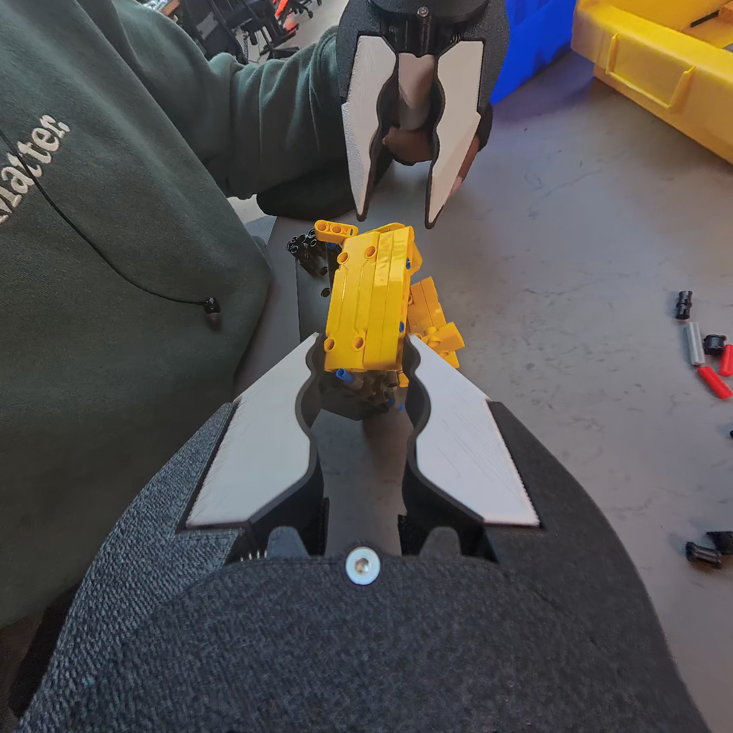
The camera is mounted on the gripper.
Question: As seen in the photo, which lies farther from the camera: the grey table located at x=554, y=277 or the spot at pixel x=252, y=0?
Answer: the spot at pixel x=252, y=0

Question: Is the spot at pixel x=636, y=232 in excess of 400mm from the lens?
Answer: no

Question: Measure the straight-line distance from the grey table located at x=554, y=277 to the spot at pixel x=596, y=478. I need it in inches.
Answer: 5in

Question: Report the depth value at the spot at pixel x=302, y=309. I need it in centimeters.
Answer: 18cm

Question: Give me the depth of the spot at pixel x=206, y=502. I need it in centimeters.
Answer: 7cm

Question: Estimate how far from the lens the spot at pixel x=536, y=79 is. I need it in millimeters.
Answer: 311mm

